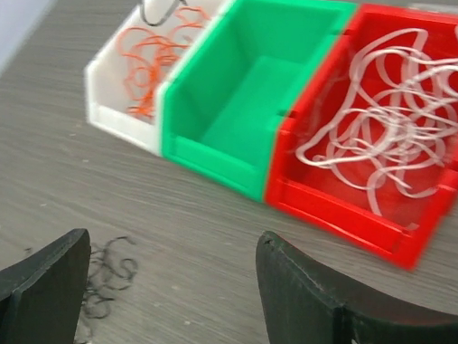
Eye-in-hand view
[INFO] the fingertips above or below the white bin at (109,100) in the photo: below
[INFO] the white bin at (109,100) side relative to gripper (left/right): left
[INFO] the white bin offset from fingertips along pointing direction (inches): 11.6
